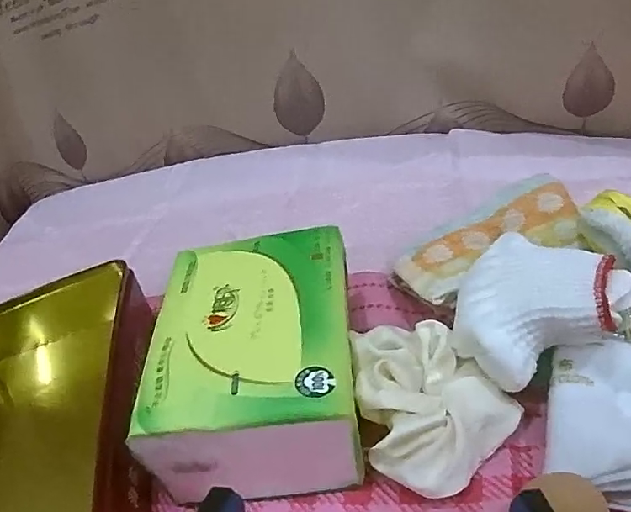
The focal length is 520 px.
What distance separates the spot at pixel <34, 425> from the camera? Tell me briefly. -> 30.1 centimetres.
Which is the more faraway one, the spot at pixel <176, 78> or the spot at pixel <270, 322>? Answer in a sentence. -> I'd go with the spot at pixel <176, 78>.
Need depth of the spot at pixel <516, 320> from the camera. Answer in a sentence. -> The spot at pixel <516, 320> sits about 21.0 centimetres away.
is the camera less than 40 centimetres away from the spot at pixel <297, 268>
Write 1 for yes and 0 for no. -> 1
